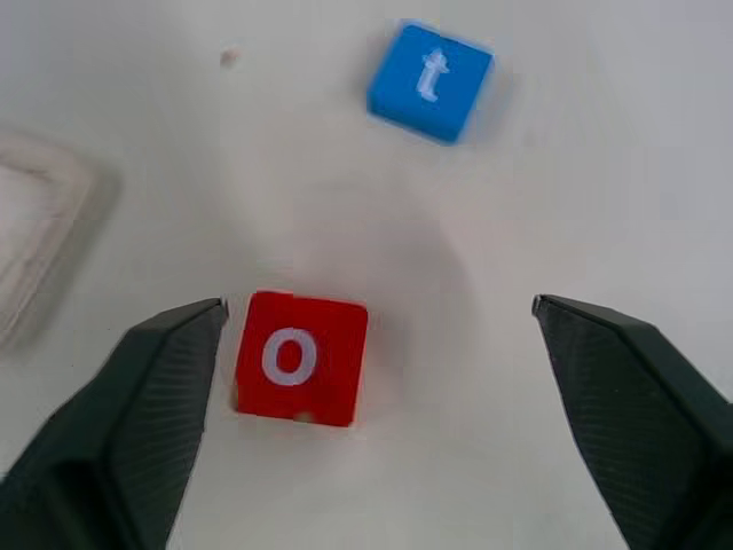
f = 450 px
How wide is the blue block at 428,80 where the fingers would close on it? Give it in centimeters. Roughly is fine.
I'd say 3 cm.
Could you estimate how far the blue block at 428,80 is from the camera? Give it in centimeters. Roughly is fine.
15 cm from the camera.
